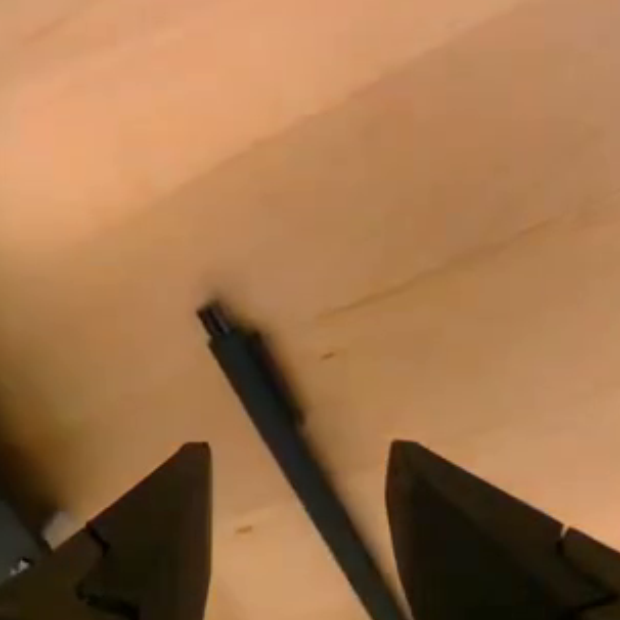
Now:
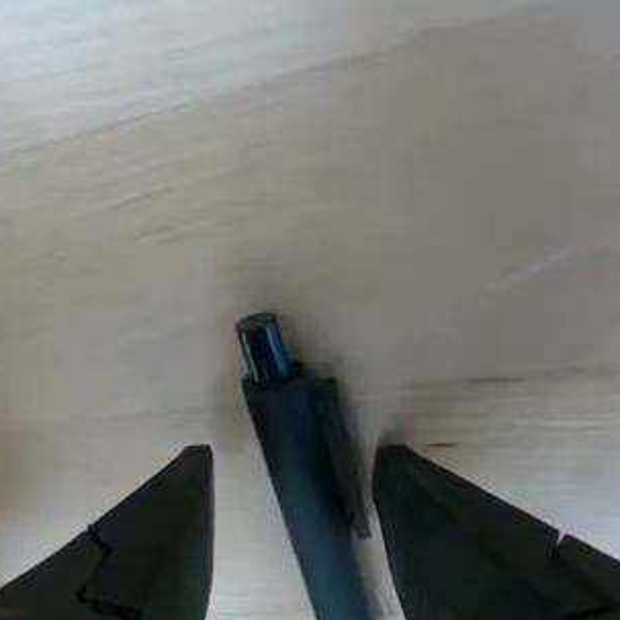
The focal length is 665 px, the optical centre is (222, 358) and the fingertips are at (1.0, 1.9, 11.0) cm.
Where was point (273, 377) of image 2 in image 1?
[222, 335]
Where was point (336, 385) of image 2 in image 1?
[260, 335]
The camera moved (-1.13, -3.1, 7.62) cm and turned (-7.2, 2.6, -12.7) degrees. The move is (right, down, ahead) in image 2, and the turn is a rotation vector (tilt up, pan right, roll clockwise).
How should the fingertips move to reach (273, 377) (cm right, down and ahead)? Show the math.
In image 1: (222, 335)
Lens distortion: small
Corrected for the turn = (222, 335) rotated by (7.2, -2.6, 12.7) degrees = (206, 248)
Shift in y = 248 - 377 = -129 px
Pixels from centre = 248 - 358 = -110 px
Depth = (focal length * move down - pixels from centre * move ahead) / shift = (665 * (-3.1) - (-110) * 7.62) / (-129) = (-2061.5 - (-838.2)) / (-129) = -1223.3 / (-129) = 9.5 cm
Right of the camera = (x - centre x) * depth / focal length = (273 - 222) * 9.5 / 665 = 0.7 cm
Down from the camera = (y - centre y) * depth / focal length = (377 - 358) * 9.5 / 665 = 0.3 cm
Offset = (right, down, depth) - fingertips = (0.7, 0.3, 9.5) - (1.0, 1.9, 11.0) = (-0.3, -1.6, -1.5) cm
Would the fingertips close on that exact spot? no
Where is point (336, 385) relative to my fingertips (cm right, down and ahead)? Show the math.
In image 1: (260, 335)
Lens distortion: small
Corrected for the turn = (260, 335) rotated by (7.2, -2.6, 12.7) degrees = (244, 257)
Shift in y = 257 - 385 = -128 px
Pixels from centre = 257 - 358 = -101 px
Depth = (focal length * move down - pixels from centre * move ahead) / shift = (665 * (-3.1) - (-101) * 7.62) / (-128) = (-2061.5 - (-769.62)) / (-128) = -1291.88 / (-128) = 10.1 cm
Right of the camera = (x - centre x) * depth / focal length = (336 - 222) * 10.1 / 665 = 1.7 cm
Down from the camera = (y - centre y) * depth / focal length = (385 - 358) * 10.1 / 665 = 0.4 cm
Offset = (right, down, depth) - fingertips = (1.7, 0.4, 10.1) - (1.0, 1.9, 11.0) = (0.7, -1.5, -0.9) cm
Would the fingertips close on that exact spot? maybe
